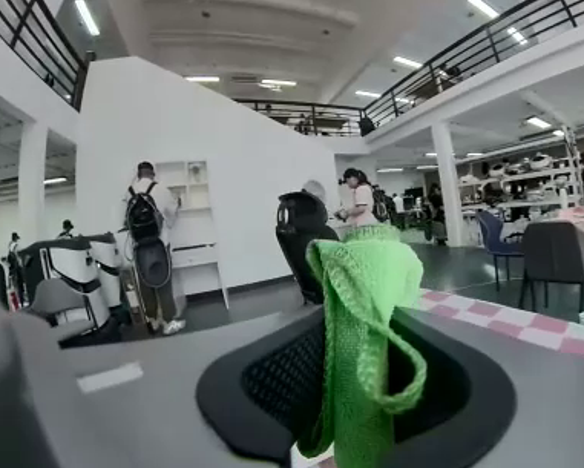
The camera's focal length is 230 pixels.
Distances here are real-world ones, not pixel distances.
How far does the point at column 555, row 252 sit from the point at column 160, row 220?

Around 10.3 feet.

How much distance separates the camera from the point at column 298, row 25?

Around 15.2 feet.

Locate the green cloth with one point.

column 353, row 350

